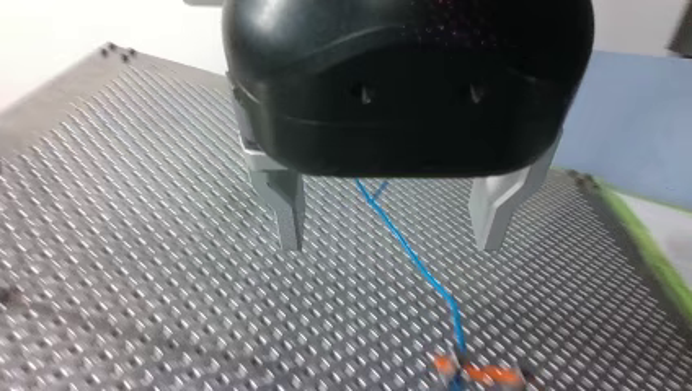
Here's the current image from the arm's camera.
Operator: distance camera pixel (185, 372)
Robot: 349 mm
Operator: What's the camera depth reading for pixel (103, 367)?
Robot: 336 mm
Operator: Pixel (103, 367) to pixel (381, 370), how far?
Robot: 201 mm
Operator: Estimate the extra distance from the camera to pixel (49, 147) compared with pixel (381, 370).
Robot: 120 mm
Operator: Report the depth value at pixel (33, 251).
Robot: 399 mm
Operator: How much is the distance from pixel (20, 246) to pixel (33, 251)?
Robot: 12 mm
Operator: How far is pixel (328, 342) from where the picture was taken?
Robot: 405 mm
